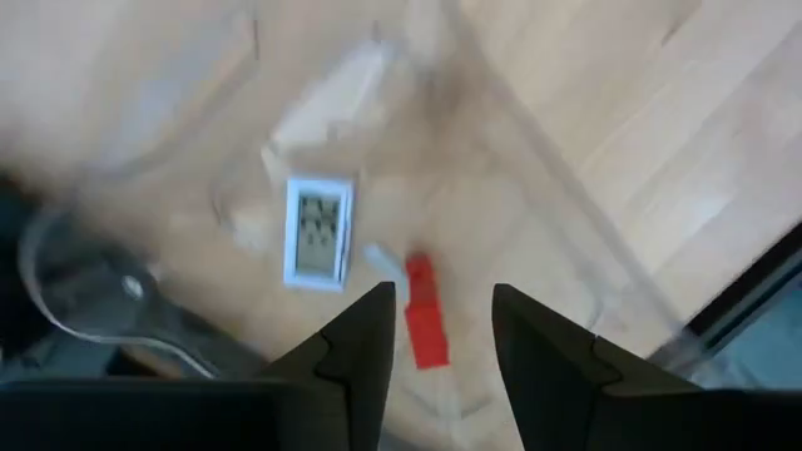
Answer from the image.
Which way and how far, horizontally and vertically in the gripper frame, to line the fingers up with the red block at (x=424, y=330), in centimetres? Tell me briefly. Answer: Move 0.1 centimetres left and 5.4 centimetres down.
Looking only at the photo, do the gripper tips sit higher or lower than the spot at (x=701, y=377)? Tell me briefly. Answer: In the photo, the gripper tips appear higher than the spot at (x=701, y=377).
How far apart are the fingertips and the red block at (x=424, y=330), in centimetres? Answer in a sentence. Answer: The distance from the fingertips to the red block at (x=424, y=330) is 8.6 centimetres.
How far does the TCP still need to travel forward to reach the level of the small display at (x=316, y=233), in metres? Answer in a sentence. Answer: Counting only the direction the gripper points, the small display at (x=316, y=233) is ahead of the jaw tips by 0.114 metres.
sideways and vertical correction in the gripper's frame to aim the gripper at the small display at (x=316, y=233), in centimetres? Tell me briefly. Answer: It's 5.9 centimetres left and 2.4 centimetres down.
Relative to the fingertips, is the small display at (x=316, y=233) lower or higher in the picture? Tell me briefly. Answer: The small display at (x=316, y=233) is higher in the picture.
